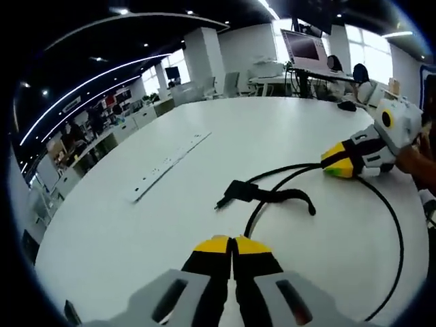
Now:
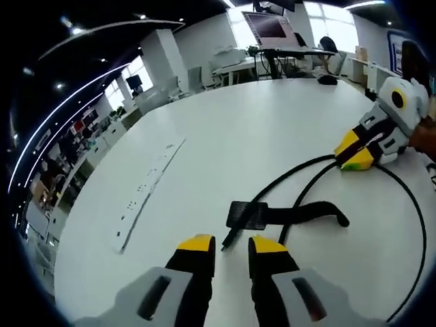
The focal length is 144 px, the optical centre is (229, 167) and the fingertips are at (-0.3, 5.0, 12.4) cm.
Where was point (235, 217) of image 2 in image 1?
[232, 190]
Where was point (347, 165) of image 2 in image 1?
[329, 169]
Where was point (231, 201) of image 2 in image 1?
[233, 179]
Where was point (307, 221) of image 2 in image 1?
[281, 202]
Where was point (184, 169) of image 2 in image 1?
[205, 153]
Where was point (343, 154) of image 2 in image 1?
[327, 160]
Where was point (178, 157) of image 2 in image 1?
[202, 145]
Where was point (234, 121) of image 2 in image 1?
[255, 127]
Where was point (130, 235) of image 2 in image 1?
[147, 191]
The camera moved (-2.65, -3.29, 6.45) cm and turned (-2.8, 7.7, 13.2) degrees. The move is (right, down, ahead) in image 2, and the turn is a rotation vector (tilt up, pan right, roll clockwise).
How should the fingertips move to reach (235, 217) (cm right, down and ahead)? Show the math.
Match in image 1: (232, 190)
Lens distortion: too large to triangulate
Estimated depth ≈ 16.3 cm
Right of the camera ≈ 0.8 cm
Down from the camera ≈ 5.8 cm
Offset = (right, down, depth) − fingertips = (0.8, 5.8, 16.3) − (-0.3, 5.0, 12.4) = (1.1, 0.8, 3.9) cm
Between the fingers? no
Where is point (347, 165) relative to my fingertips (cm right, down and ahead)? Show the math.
Match in image 1: (329, 169)
Lens distortion: too large to triangulate
Estimated depth ≈ 14.6 cm
Right of the camera ≈ 16.0 cm
Down from the camera ≈ -0.3 cm
Offset = (right, down, depth) − fingertips = (16.0, -0.3, 14.6) − (-0.3, 5.0, 12.4) = (16.3, -5.3, 2.2) cm
Between the fingers? no
